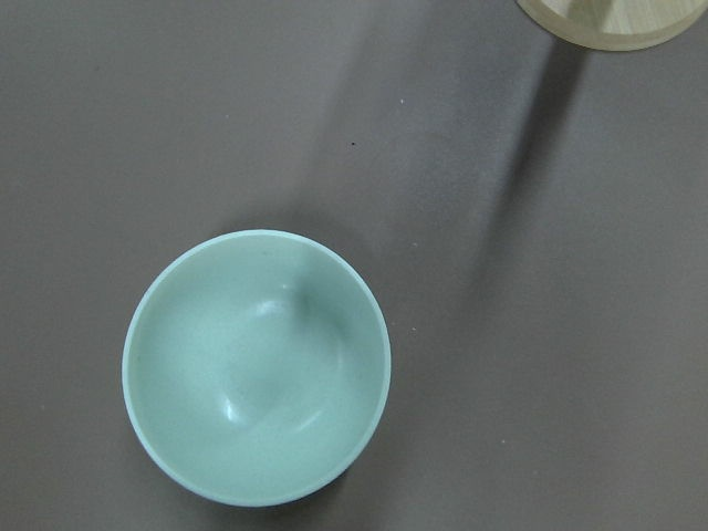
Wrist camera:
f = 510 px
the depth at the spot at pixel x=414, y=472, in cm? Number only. 29.7
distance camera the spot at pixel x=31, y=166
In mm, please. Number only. 335
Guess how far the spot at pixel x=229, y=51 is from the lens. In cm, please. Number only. 34.6
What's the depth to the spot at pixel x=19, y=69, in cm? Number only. 34.8
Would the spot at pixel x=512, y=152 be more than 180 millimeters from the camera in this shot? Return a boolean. true
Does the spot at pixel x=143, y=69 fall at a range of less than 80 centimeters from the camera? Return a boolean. true
